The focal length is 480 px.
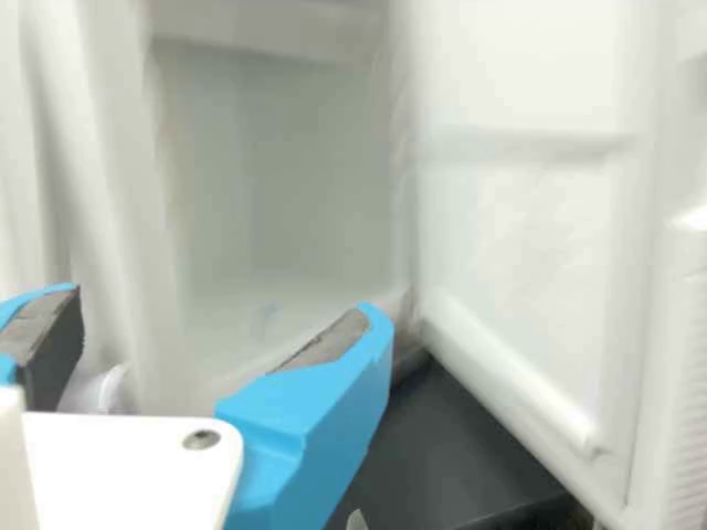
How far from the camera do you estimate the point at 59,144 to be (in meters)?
0.268

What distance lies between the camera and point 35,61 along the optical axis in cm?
25.9

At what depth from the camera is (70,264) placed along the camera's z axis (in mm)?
291

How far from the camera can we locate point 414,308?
19.83 inches

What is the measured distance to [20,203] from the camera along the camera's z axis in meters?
0.263

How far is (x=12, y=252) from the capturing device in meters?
0.265

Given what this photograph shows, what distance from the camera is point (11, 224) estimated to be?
263 mm
